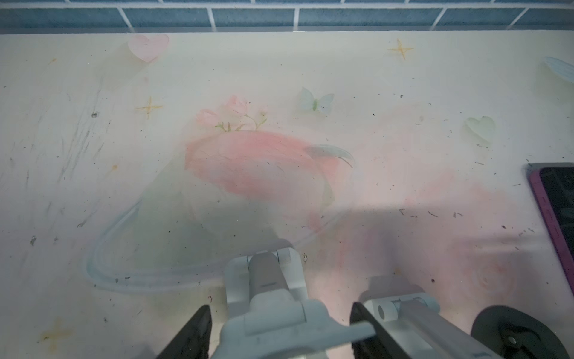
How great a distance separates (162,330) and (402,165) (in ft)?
0.90

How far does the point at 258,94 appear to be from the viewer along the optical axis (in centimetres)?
24.6

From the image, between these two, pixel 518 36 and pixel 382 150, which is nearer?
pixel 382 150

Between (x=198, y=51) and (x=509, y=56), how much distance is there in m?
0.42

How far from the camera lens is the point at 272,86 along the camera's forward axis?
251 millimetres

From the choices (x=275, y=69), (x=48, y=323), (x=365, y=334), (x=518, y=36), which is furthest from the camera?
(x=518, y=36)

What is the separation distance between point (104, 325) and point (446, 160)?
365 millimetres

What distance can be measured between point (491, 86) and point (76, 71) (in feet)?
1.73

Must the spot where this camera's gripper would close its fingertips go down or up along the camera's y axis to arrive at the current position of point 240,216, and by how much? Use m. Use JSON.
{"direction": "up", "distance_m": 0.032}

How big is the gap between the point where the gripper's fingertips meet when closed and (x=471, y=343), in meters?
0.11

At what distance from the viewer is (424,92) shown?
0.828ft

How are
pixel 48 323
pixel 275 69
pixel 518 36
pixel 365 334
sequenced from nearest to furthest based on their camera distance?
pixel 365 334 < pixel 48 323 < pixel 275 69 < pixel 518 36

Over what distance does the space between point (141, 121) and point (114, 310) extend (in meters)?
0.18

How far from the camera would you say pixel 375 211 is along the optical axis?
20.3 centimetres

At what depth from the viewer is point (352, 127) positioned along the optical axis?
0.23 meters

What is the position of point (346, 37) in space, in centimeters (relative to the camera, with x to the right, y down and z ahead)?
(9.3, -20.4, 27.7)

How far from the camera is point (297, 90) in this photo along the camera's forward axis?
25.0 cm

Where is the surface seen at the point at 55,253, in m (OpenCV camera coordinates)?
(-0.209, 0.049, 0.186)

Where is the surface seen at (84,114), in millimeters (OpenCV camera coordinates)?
(-228, -90, 235)

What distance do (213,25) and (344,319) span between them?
1.303 feet

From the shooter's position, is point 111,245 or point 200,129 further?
point 200,129

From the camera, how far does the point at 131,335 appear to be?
0.17 meters

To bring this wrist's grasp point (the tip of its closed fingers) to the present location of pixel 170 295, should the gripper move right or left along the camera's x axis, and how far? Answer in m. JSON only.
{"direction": "left", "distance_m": 0.094}

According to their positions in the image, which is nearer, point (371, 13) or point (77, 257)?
point (77, 257)

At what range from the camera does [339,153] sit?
8.77 inches

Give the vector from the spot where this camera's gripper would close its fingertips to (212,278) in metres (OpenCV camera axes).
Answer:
(-0.059, 0.018, 0.087)

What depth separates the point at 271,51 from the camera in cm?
26.8
